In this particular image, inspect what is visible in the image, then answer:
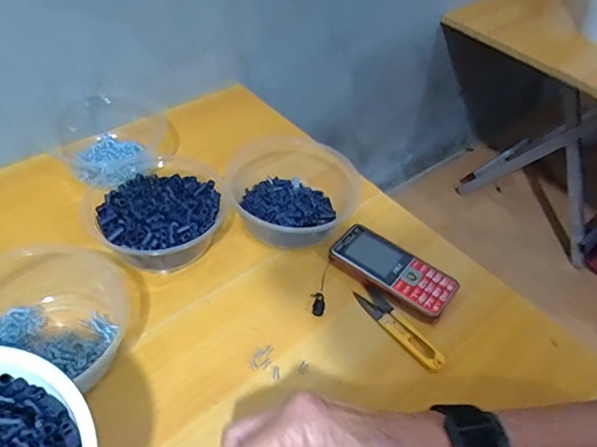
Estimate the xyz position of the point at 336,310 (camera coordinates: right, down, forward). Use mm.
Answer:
(37, 85, 470)

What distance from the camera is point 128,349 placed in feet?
1.388

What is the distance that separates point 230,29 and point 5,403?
54.0 centimetres

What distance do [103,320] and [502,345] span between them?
37.5 cm

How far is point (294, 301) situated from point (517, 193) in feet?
3.687

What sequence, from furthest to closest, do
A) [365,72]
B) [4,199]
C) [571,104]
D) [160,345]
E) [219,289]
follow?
[571,104]
[365,72]
[4,199]
[219,289]
[160,345]

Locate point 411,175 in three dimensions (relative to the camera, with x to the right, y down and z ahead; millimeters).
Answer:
(319, -136, 1359)

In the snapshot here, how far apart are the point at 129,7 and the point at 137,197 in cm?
24.2

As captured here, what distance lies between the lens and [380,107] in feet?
3.517

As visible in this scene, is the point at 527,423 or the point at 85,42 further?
the point at 85,42

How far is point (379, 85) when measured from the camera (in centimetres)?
100.1

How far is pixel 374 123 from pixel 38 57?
28.77 inches

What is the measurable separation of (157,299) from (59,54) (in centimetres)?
31.1

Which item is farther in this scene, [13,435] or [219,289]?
[219,289]

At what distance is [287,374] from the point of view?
0.420 metres

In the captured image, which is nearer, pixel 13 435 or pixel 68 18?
pixel 13 435

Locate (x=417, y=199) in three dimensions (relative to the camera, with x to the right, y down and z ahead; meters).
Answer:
(0.339, -0.069, 1.378)

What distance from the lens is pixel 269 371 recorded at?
421 millimetres

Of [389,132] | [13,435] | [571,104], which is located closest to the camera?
[13,435]

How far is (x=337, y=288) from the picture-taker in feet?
1.597

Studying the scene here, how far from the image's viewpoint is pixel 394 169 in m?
1.286

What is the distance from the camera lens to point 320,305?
0.468 metres

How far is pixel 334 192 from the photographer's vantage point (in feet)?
1.889
